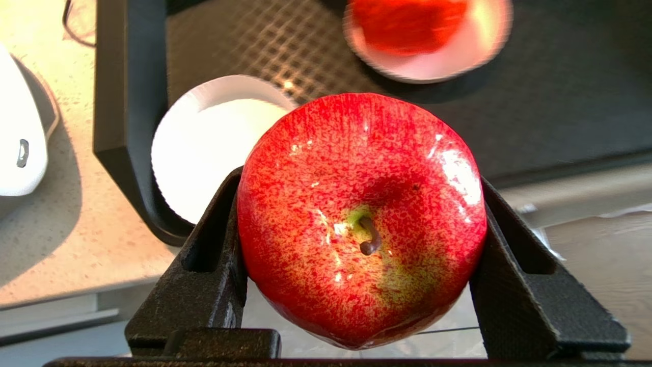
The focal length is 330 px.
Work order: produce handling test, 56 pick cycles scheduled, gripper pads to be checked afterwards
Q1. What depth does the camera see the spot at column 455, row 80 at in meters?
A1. roughly 0.231 m

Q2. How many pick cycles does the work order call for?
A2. 56 pick cycles

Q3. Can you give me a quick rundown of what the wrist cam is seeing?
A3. A shiny red apple is held between black gripper fingers, stem facing the camera. Behind it is a dark tray or rack on a speckled counter, with a white round dish and a pale dish holding something bright red. Part of a white device shows at the left edge.

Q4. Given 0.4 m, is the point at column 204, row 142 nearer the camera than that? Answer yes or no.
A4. yes

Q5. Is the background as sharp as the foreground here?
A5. No, the background is blurrier.

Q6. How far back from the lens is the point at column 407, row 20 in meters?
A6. roughly 0.210 m

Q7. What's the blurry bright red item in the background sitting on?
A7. It's sitting in a pale, round dish.

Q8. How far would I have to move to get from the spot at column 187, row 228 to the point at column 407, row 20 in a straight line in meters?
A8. roughly 0.201 m

